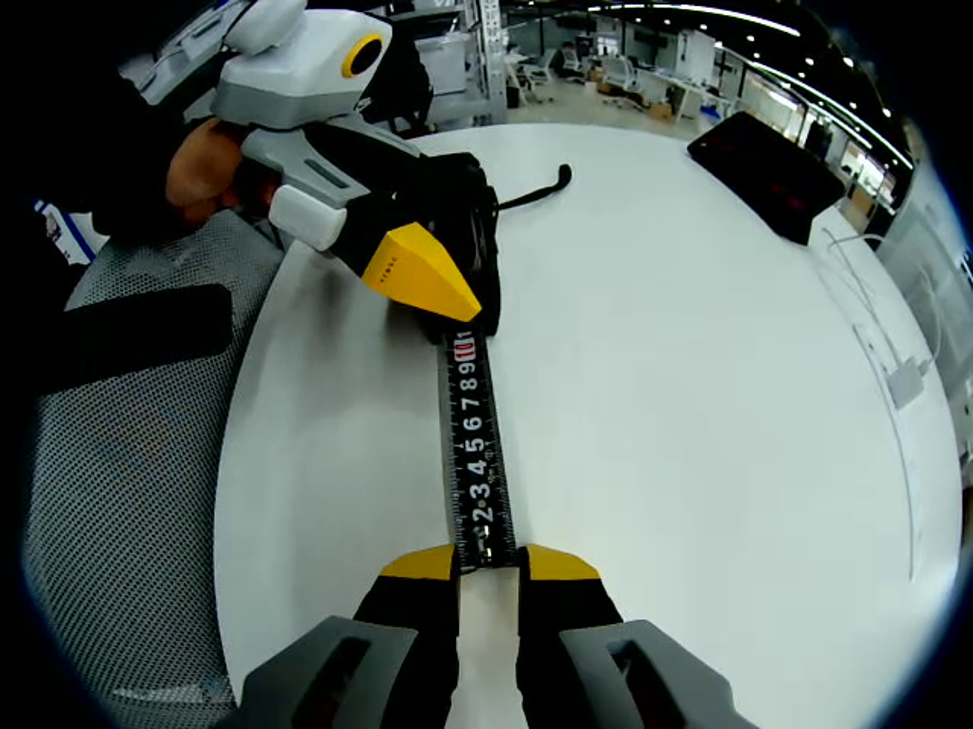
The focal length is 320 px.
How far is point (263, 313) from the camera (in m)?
0.211
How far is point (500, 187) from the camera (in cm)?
26.2
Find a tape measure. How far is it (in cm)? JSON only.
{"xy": [478, 501], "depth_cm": 11.3}
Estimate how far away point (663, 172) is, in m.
0.286
